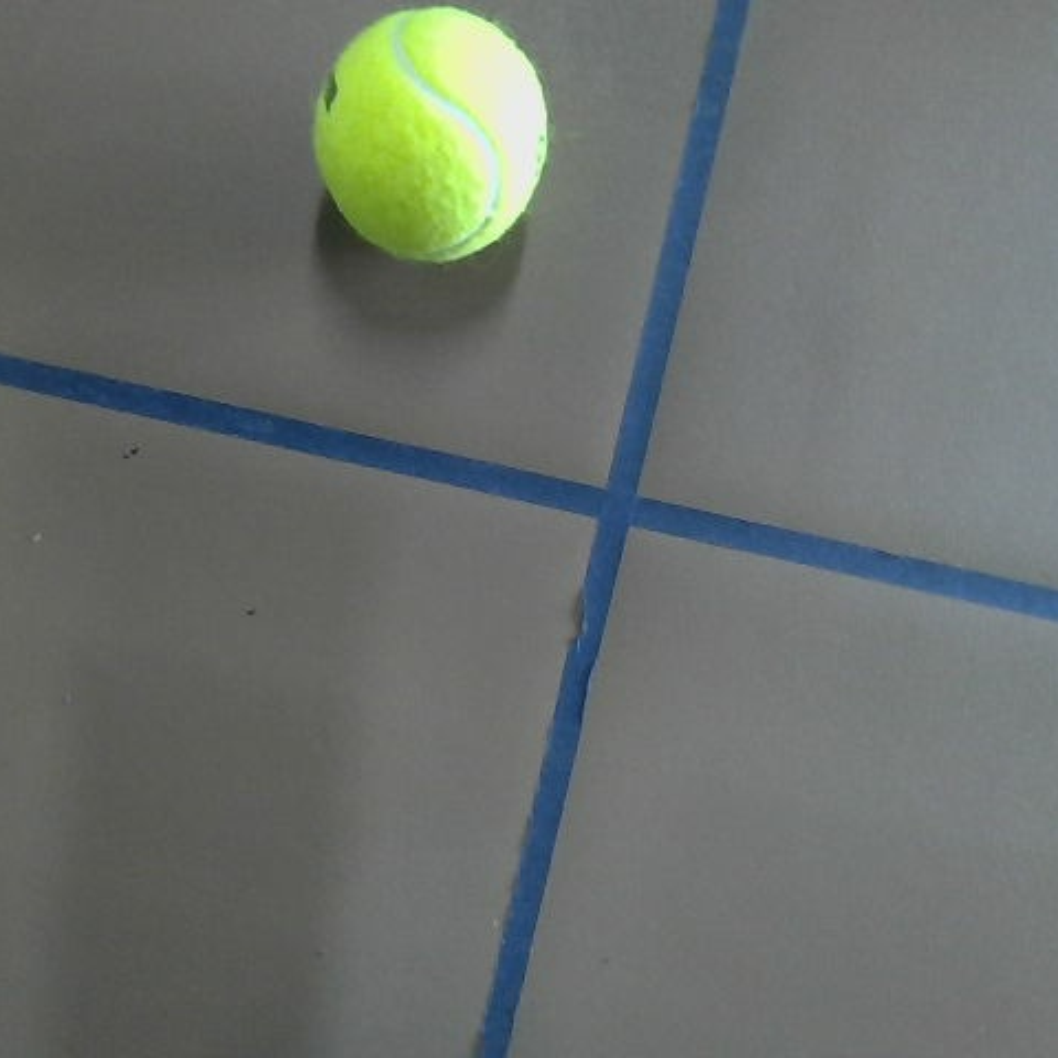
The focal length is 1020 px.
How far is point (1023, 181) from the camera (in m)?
0.33
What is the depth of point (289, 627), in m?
0.34
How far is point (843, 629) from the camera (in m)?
0.34
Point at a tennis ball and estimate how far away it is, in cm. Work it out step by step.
Location: (433, 111)
Edges: (314, 134), (545, 134)
Span in the image = 545 - 314 = 231 px
True span ≈ 6.5 cm
Depth = focal length * true span / span in the image = 1020 * 6.5 / 231 = 28.7 cm
